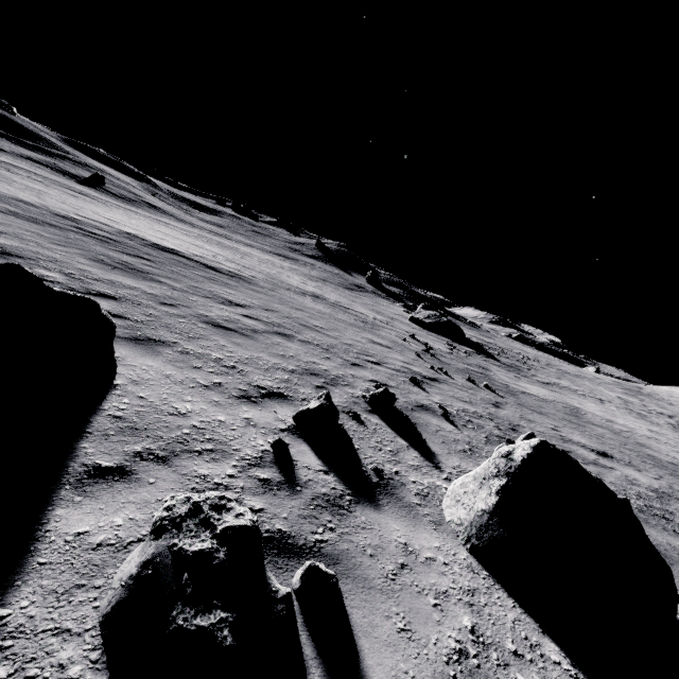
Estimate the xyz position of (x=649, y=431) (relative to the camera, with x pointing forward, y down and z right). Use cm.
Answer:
(2064, 558, 1887)

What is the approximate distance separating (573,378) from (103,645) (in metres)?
47.7

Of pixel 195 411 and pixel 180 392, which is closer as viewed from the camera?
pixel 195 411

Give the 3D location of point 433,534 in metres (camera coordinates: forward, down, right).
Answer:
(3.53, 2.02, 0.97)

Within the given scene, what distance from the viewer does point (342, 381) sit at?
24.0ft

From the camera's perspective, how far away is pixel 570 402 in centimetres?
1981

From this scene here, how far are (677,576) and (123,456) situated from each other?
23.9ft

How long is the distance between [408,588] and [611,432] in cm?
1671

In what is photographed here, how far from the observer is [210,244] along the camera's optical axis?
87.9 feet

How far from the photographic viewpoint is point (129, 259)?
10648 millimetres

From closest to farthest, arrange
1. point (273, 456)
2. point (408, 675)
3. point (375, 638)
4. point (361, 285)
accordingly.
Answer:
point (408, 675), point (375, 638), point (273, 456), point (361, 285)

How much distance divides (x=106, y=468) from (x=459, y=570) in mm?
3200

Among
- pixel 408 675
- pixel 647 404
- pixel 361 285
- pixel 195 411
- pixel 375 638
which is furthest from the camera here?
pixel 361 285

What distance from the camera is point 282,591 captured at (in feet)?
6.89

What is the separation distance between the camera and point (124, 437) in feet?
10.1

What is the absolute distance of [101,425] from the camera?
10.2ft

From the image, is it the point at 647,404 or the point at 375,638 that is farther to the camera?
the point at 647,404

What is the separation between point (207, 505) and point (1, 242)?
8.62 meters

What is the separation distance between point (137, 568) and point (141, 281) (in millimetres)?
8326

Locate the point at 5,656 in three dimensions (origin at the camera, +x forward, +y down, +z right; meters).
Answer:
(1.47, 1.37, -1.45)

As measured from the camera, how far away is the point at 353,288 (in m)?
50.6

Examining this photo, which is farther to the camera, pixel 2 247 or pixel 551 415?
pixel 551 415

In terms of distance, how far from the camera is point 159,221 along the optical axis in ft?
95.9
